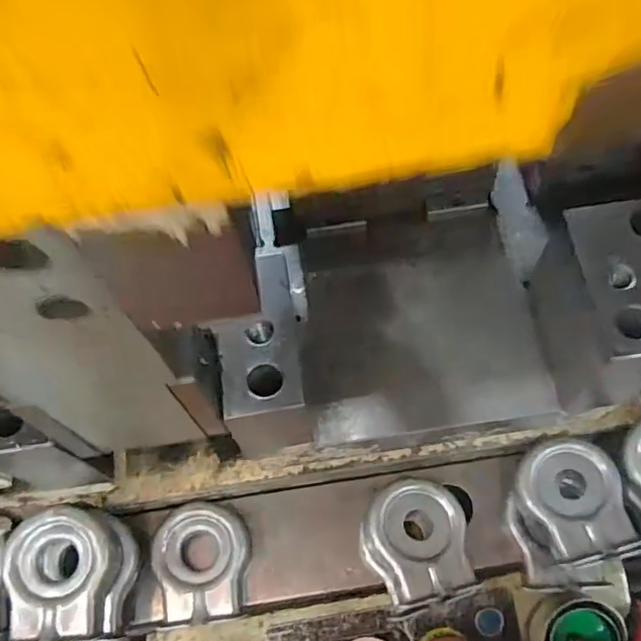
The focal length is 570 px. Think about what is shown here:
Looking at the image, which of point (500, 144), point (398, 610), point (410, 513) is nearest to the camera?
point (500, 144)

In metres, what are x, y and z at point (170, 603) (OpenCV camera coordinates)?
(-0.147, 0.278, 0.519)

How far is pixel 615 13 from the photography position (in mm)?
125

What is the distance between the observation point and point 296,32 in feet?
0.398

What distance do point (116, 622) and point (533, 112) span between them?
1.775 feet

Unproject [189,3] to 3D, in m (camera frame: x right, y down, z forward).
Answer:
(-0.022, -0.053, 0.114)

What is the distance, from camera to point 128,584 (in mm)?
516

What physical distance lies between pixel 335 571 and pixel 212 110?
0.509 meters

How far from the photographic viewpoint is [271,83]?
12.9cm

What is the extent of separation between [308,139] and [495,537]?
52.4 centimetres

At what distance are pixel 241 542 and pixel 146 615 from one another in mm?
115

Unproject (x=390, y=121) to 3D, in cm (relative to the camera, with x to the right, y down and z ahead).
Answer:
(1.6, -4.1, 13.8)

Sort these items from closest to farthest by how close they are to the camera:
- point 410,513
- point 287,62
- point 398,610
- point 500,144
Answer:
1. point 287,62
2. point 500,144
3. point 398,610
4. point 410,513

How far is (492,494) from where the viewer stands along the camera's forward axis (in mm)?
574

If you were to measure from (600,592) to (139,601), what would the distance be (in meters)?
0.472

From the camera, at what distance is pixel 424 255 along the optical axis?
576mm

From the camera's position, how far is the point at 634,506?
533mm

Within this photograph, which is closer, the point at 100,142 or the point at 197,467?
the point at 100,142

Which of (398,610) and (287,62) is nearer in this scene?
(287,62)

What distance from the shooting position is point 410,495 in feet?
1.781

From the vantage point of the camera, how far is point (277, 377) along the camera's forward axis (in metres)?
0.413

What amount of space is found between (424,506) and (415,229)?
268mm

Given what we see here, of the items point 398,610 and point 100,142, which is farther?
point 398,610
